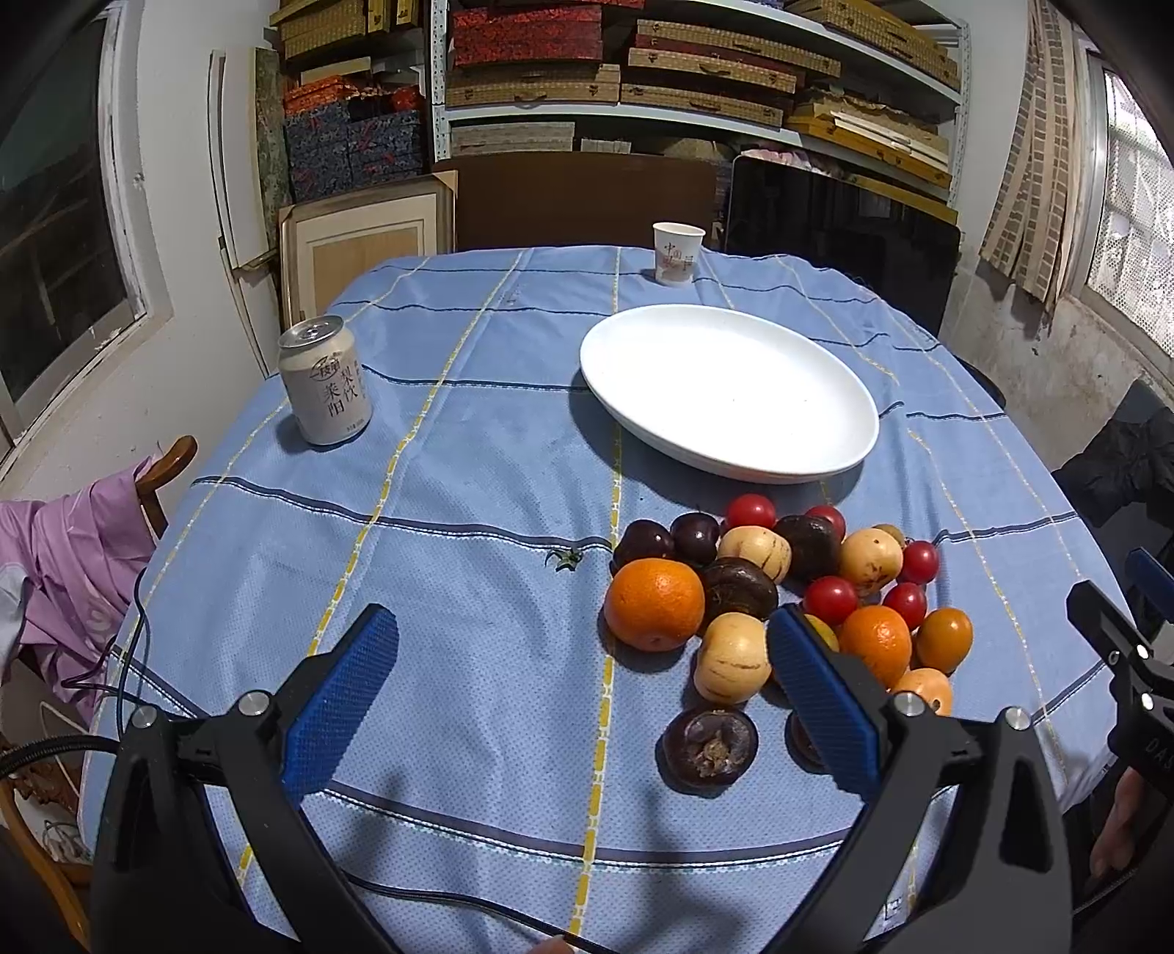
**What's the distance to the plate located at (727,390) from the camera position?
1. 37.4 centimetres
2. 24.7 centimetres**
1

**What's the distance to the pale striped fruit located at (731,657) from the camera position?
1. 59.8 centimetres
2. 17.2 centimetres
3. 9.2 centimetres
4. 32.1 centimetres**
2

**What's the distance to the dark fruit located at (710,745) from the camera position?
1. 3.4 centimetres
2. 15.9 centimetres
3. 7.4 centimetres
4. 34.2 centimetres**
2

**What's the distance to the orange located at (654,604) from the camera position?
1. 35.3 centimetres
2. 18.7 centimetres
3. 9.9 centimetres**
2

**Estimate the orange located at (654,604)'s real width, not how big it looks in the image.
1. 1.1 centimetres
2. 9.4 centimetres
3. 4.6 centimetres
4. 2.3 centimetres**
3

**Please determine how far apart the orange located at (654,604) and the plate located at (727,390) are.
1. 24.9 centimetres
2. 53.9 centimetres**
1

